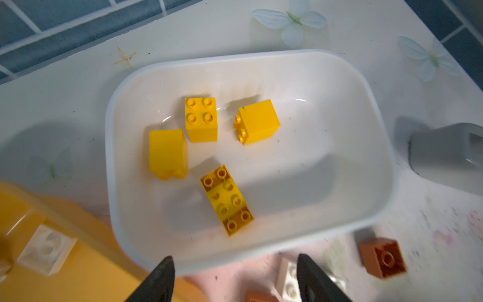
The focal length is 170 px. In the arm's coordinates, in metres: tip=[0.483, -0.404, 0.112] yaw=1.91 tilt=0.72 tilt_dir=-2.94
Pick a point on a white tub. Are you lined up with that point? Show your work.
White tub: at (261, 56)
Where the gripper would land, going straight down: (223, 235)
Gap right in the image ≈ 0.030 m
Gap up in the image ≈ 0.161 m
Image right, in the arm's axes = (cos(yaw), sin(yaw)) = (cos(1.91), sin(1.91)) = (-0.333, 0.943)
Image up, in the arm's axes = (-sin(yaw), cos(yaw)) = (-0.943, -0.333)
Move = gap right × image right + gap up × image up = 0.030 × (-0.333, 0.943) + 0.161 × (-0.943, -0.333) = (-0.162, -0.025) m
Goal = tip + move = (0.483, -0.404) + (-0.162, -0.025) = (0.321, -0.429) m
Distance to move = √((-0.162)² + (-0.025)²) = 0.164 m
Lined up (within 0.02 m)? 0.164 ≥ 0.02, so no
